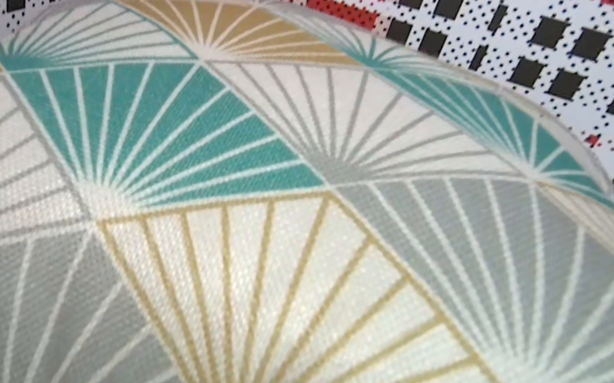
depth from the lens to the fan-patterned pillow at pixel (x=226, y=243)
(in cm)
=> About 15.3 cm.
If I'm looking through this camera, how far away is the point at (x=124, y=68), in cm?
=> About 18.5 cm.
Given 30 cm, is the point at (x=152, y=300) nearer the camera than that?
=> Yes.
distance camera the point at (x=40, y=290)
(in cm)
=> About 14.0 cm.
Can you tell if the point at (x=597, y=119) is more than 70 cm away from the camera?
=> No.
